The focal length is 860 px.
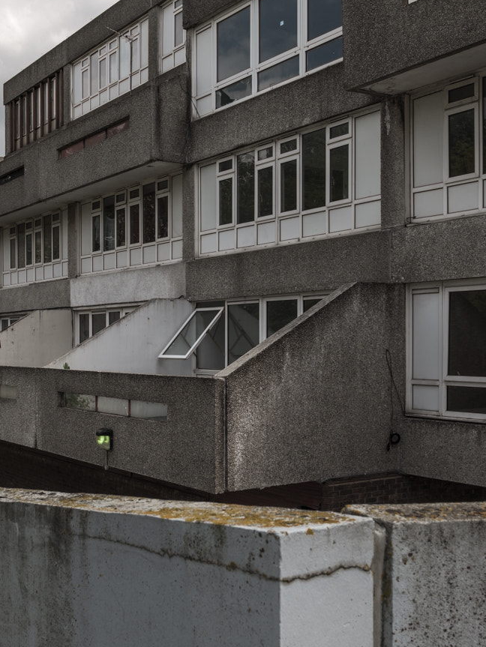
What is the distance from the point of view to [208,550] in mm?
2894

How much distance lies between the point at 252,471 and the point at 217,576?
7542 millimetres

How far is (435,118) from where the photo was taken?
1153 cm

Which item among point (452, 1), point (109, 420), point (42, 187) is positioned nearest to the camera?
point (452, 1)

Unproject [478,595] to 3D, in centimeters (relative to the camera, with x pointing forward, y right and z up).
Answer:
(286, 78, -91)

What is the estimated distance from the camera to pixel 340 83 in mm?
12474

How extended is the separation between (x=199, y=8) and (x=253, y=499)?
27.5 feet

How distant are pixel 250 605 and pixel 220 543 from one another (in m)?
0.24

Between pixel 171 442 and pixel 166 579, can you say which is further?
pixel 171 442

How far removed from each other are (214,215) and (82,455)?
487 centimetres

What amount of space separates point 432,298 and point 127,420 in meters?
4.37

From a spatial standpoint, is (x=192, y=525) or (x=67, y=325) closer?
(x=192, y=525)

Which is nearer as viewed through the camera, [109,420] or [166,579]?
[166,579]

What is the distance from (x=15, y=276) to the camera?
2277 cm

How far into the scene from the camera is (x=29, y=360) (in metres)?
19.2

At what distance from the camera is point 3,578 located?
13.8 feet

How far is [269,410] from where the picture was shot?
10452 millimetres

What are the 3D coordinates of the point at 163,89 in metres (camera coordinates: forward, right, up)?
(15.70, -1.46, 4.11)

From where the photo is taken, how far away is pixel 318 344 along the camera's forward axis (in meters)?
10.9

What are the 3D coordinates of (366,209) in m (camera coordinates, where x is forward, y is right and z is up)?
(12.26, 1.67, 1.53)

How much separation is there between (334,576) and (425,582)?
339mm

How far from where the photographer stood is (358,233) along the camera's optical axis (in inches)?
482

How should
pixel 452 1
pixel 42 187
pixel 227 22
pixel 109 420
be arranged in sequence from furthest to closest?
1. pixel 42 187
2. pixel 227 22
3. pixel 109 420
4. pixel 452 1
